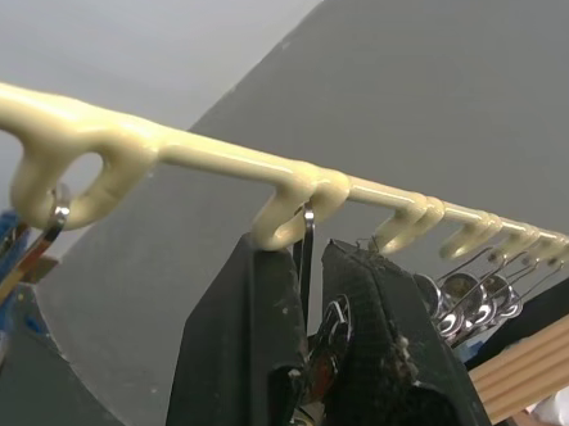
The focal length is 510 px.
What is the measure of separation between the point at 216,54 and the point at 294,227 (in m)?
0.662

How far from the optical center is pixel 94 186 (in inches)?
2.93

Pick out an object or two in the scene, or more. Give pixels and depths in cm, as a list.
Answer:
- small metal clip (334, 325): 8.0 cm

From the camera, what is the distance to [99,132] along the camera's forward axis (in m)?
0.067

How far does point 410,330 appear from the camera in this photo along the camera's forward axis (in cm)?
7.2

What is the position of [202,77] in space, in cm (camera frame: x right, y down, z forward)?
(-11.9, -19.4, 72.5)

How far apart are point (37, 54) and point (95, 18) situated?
8.1 cm

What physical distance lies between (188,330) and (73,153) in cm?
3.1

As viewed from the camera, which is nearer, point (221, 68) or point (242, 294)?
point (242, 294)

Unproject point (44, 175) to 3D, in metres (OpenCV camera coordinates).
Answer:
(-0.033, -0.005, 0.068)

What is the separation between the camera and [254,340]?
65 millimetres

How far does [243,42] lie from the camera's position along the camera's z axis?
706mm

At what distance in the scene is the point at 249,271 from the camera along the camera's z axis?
78mm

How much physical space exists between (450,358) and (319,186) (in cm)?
3.4

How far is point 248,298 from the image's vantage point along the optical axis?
0.072m

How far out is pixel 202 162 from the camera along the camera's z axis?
7.5 cm

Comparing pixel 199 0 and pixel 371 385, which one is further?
pixel 199 0

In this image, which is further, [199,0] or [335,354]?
[199,0]
